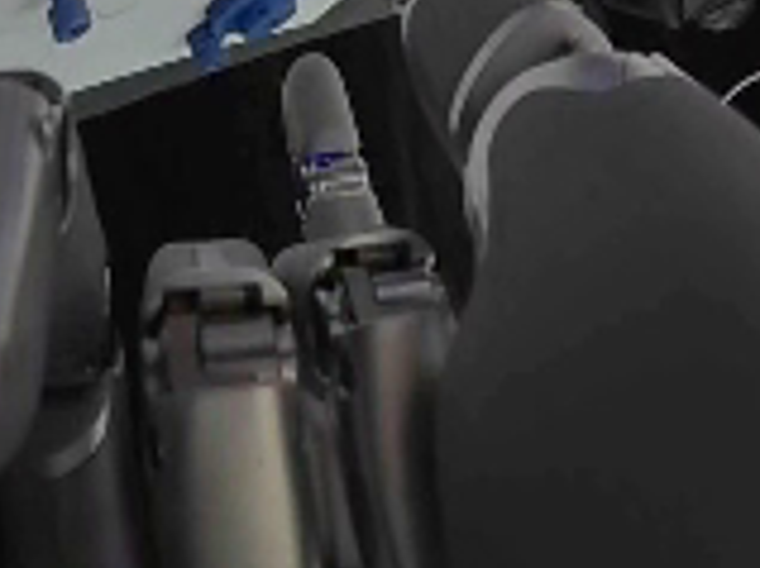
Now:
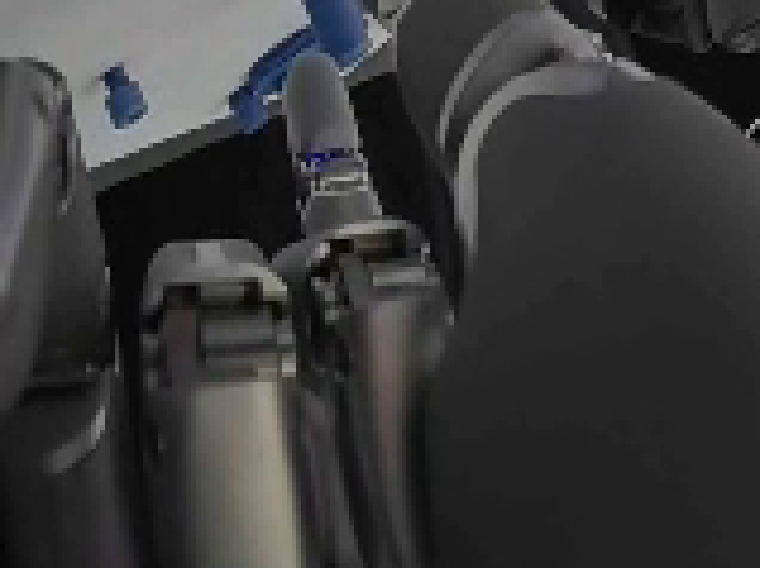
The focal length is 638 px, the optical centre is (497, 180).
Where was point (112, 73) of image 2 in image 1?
out of view
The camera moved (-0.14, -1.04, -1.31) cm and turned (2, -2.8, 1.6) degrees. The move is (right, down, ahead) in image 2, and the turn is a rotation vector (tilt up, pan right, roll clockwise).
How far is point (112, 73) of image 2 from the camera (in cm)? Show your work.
In image 1: out of view, so can't triangulate
Depth ≈ 18.3 cm
